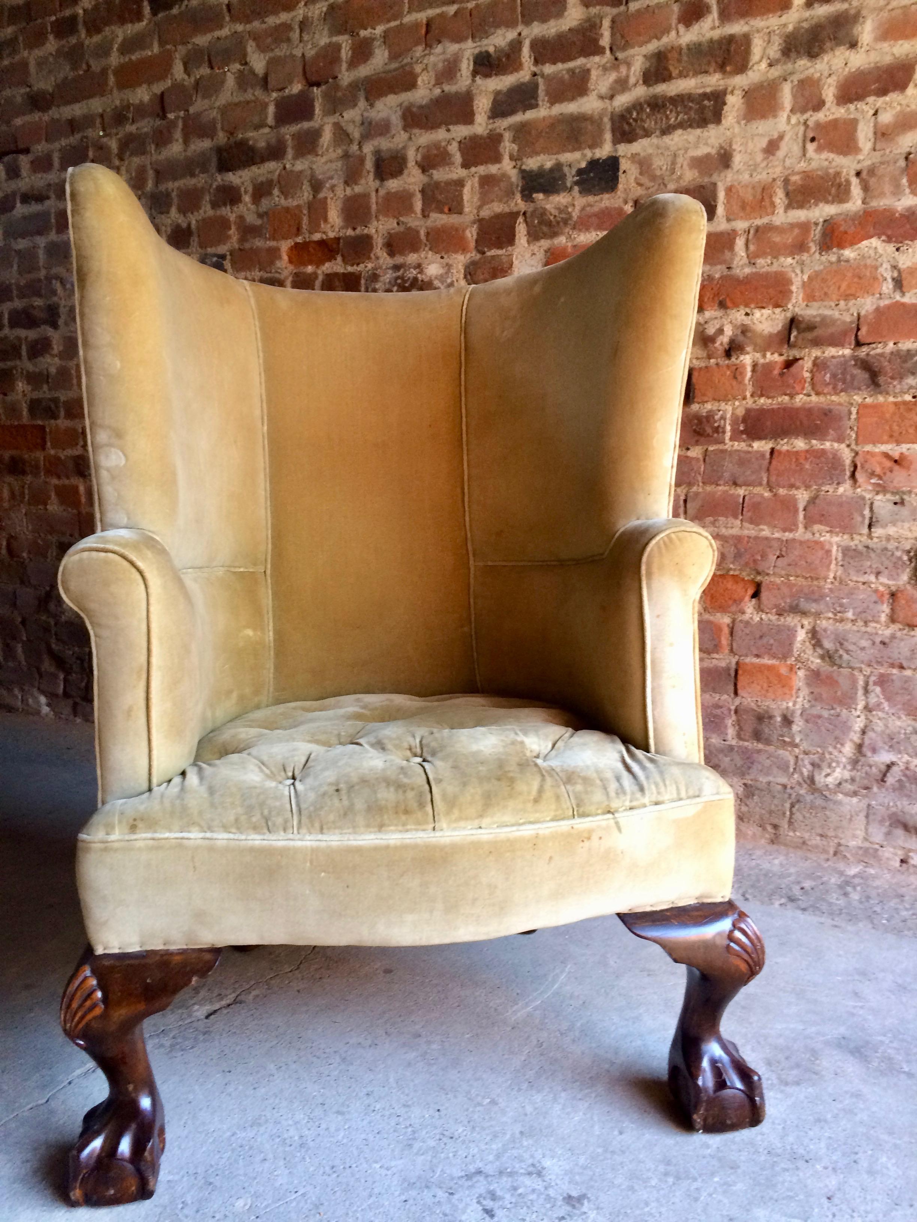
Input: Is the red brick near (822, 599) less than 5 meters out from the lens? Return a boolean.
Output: True
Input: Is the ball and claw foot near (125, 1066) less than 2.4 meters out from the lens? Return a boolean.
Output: True
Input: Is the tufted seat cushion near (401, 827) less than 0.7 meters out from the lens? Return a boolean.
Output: False
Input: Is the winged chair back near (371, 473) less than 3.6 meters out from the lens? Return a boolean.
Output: True
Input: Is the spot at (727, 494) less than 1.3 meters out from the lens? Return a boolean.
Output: False
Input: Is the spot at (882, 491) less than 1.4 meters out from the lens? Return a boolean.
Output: False
